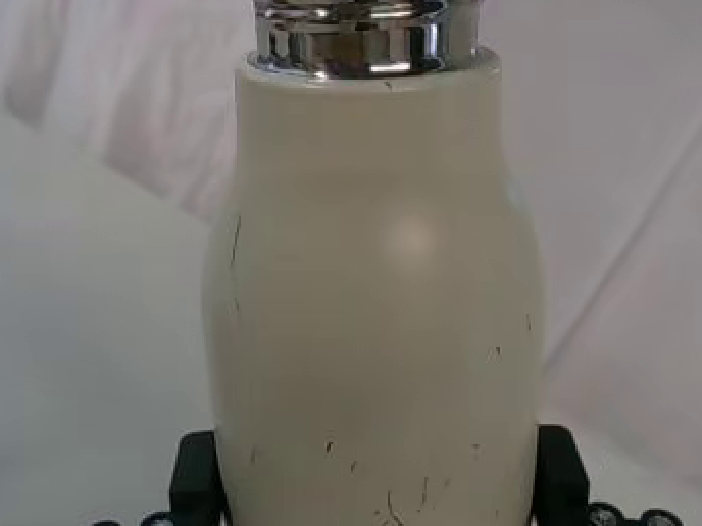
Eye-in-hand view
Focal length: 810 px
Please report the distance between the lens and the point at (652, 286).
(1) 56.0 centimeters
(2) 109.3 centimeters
1
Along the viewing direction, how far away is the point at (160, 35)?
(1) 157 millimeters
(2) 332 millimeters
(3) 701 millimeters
3
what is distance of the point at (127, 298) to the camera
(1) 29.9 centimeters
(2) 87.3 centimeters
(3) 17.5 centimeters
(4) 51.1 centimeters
4
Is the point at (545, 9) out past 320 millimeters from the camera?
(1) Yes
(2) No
1
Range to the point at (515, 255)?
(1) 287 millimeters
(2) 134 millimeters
2
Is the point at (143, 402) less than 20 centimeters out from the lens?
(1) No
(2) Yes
1
